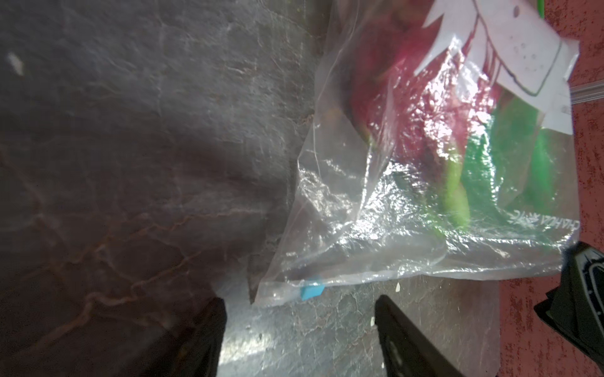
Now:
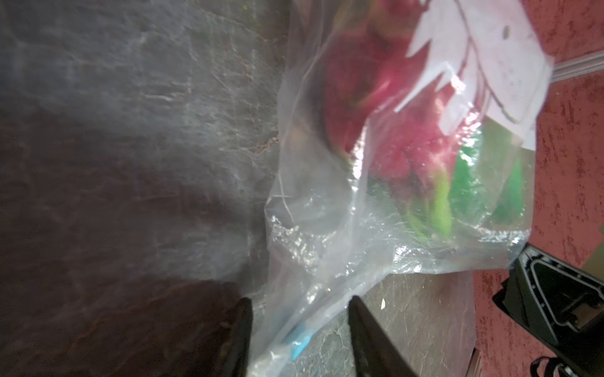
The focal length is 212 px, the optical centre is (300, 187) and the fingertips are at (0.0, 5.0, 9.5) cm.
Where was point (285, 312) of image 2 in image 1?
[299, 253]
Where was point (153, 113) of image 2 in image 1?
[231, 80]
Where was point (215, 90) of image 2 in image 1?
[272, 70]
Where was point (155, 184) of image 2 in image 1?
[229, 132]
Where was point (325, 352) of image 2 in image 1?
[341, 308]
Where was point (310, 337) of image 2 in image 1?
[324, 286]
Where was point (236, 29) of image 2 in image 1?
[291, 25]
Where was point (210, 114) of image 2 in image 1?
[268, 88]
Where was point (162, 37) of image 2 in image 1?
[241, 27]
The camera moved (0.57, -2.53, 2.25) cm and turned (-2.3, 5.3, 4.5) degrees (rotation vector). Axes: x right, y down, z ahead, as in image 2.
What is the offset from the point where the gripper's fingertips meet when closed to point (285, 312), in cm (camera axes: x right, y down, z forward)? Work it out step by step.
In image 1: (299, 253)
Lens distortion: small
Corrected for the turn = (299, 253) rotated by (2.3, -5.3, -4.5) degrees = (284, 245)
Shift in y = 245 − 312 = -67 px
Pixels from centre = 245 − 187 = 58 px
Depth = (focal length × move down − pixels from centre × move ahead) ÷ shift = (212 × (-2.53) − 58 × 2.25) ÷ (-67) = (-536.36 − 130.5) ÷ (-67) = -666.86 ÷ (-67) = 10.0 cm
Right of the camera ≈ -0.7 cm
Down from the camera ≈ 5.5 cm
From the fingertips = (right, down, depth) − fingertips = (-0.7, 5.5, 10.0) − (0.0, 5.0, 9.5) = (-0.7, 0.5, 0.5) cm
Is that point where the fingertips would close? yes
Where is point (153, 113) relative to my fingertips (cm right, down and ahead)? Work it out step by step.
In image 1: (231, 80)
Lens distortion: small
Corrected for the turn = (231, 80) rotated by (2.3, -5.3, -4.5) degrees = (198, 72)
Shift in x = 198 − 153 = 45 px
Pixels from centre = 198 − 300 = -102 px
Depth = (focal length × move right − pixels from centre × move ahead) ÷ shift = (212 × 0.57 − (-102) × 2.25) ÷ 45 = (120.84 − (-229.5)) ÷ 45 = 350.34 ÷ 45 = 7.8 cm
Right of the camera ≈ -5.4 cm
Down from the camera ≈ -2.5 cm
From the fingertips = (right, down, depth) − fingertips = (-5.4, -2.5, 7.8) − (0.0, 5.0, 9.5) = (-5.4, -7.5, -1.7) cm
Is that point where the fingertips would close? no
